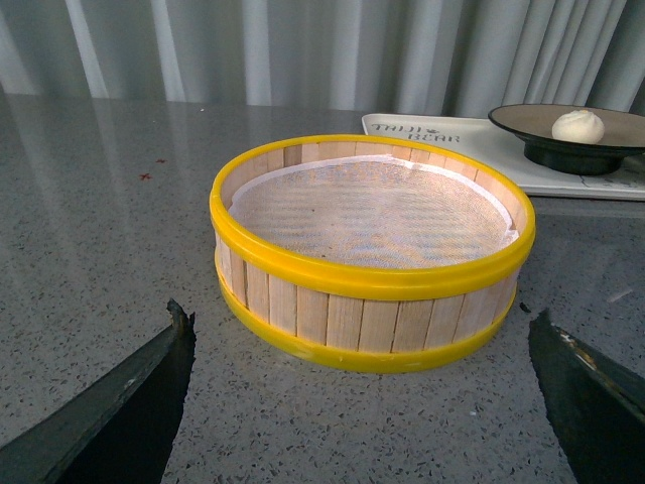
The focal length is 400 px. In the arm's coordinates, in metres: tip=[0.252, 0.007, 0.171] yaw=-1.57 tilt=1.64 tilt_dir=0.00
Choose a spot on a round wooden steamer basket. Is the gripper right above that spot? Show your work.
Round wooden steamer basket: at (344, 317)
Spot straight below the gripper: below the picture
Offset right in the picture ≈ 0.004 m
Offset up in the picture ≈ 0.085 m
Picture right, in the arm's axes = (cos(yaw), sin(yaw)) = (cos(-1.57), sin(-1.57)) = (0.001, -1.000)
Picture up, in the arm's axes = (-sin(yaw), cos(yaw)) = (1.000, 0.001)
Move = offset right × picture right + offset up × picture up = 0.004 × (0.001, -1.000) + 0.085 × (1.000, 0.001) = (0.085, -0.004) m
Target = tip + move = (0.252, 0.007) + (0.085, -0.004) = (0.337, 0.003) m
Length of the move = √(0.085² + (-0.004)²) = 0.085 m
Lined up (within 0.02 m)? 0.085 ≥ 0.02, so no
